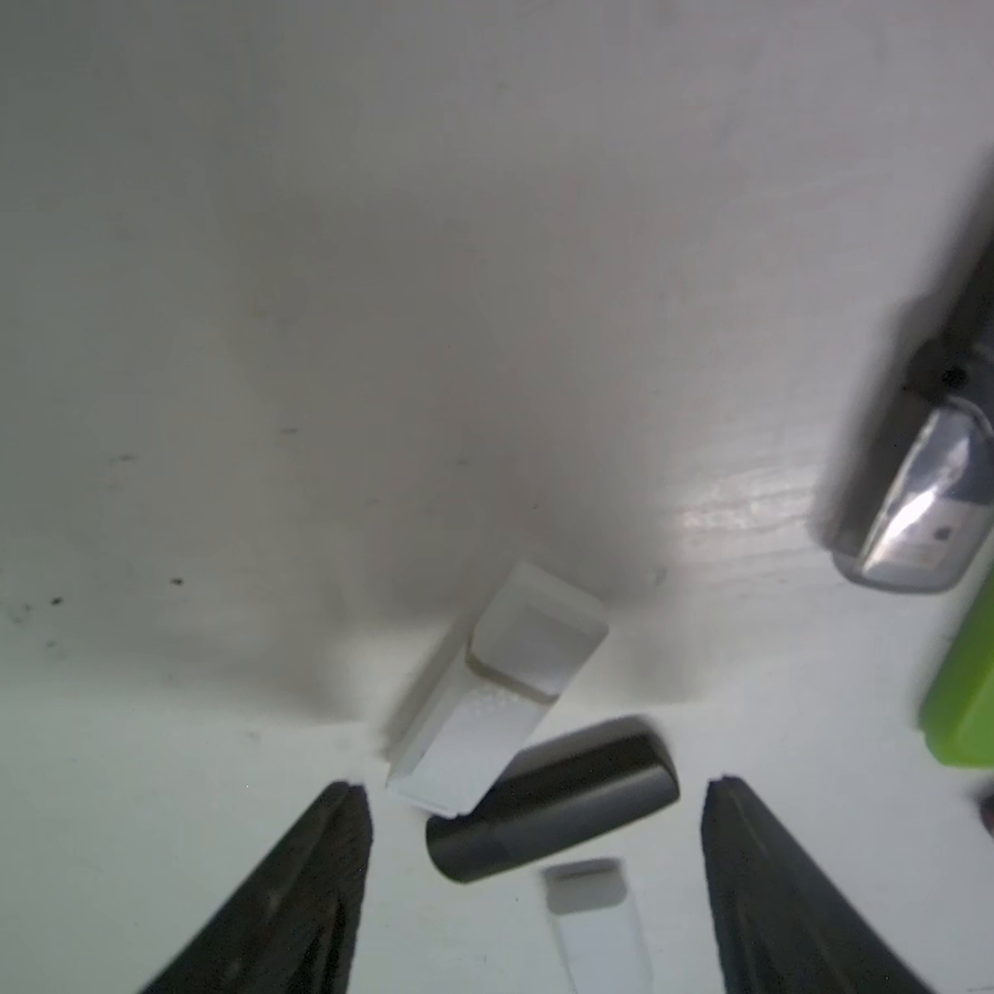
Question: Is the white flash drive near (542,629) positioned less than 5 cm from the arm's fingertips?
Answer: Yes

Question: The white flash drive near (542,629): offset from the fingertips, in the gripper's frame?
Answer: 0.1 cm left, then 2.3 cm up, then 1.6 cm forward

